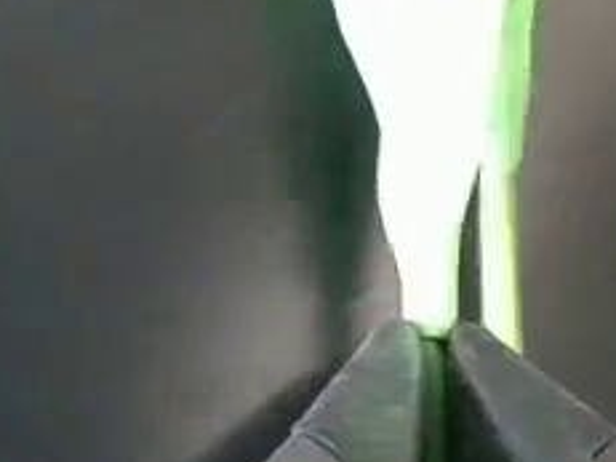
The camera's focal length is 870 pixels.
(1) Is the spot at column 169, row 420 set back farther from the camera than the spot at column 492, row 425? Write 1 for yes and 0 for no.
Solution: 1
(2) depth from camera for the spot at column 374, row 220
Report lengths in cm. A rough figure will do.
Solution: Roughly 13 centimetres
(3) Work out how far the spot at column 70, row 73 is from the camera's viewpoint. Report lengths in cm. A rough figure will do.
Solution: Roughly 13 centimetres
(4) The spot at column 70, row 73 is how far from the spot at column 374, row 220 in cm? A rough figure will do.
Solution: Roughly 5 centimetres
